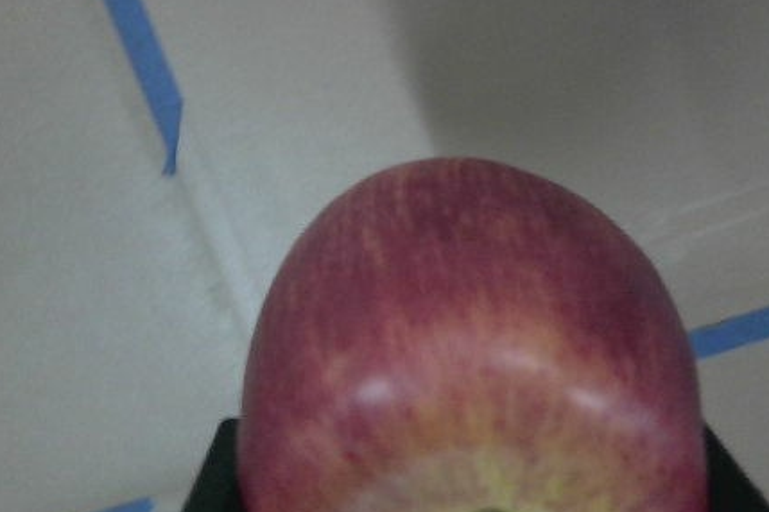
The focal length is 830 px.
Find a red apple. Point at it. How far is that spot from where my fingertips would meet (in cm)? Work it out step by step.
Where the fingertips would meet: at (455, 450), depth ≈ 16.0 cm
Red apple: at (472, 378), depth ≈ 12.1 cm
Forward = object depth - fingertip depth = 12.1 - 16.0 = -3.9 cm
Right of the fingertips ≈ -0.1 cm
Down from the fingertips ≈ -2.5 cm
Distance = √(forward² + right² + down²) = √((-3.9)² + (-0.1)² + (-2.5)²) = 4.6 cm
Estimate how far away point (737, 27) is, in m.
0.219
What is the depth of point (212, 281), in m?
0.247
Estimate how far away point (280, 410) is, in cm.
12.8
